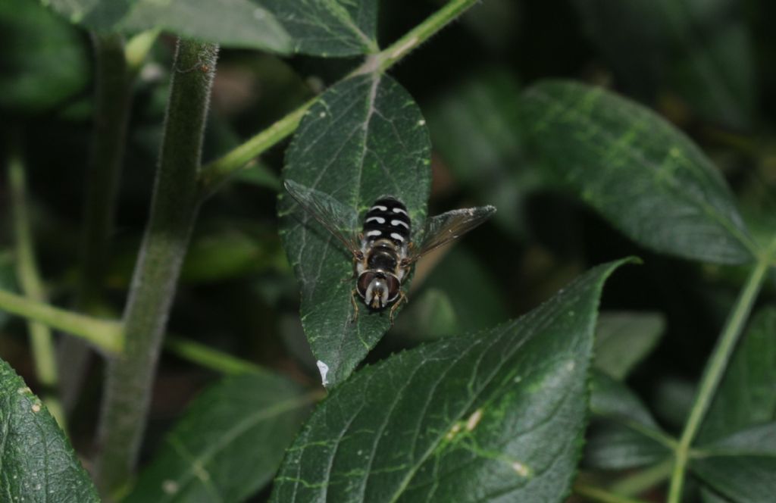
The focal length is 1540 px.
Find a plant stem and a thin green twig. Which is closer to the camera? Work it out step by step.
Plant stem: pixel (158, 266), depth ≈ 14.2 cm
Thin green twig: pixel (33, 290), depth ≈ 18.2 cm
Compare the depths: 14.2 < 18.2
Closer: plant stem
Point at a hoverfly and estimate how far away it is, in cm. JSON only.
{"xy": [383, 241], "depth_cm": 15.0}
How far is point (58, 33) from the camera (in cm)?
16.6
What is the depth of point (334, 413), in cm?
12.2
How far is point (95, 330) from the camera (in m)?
0.15
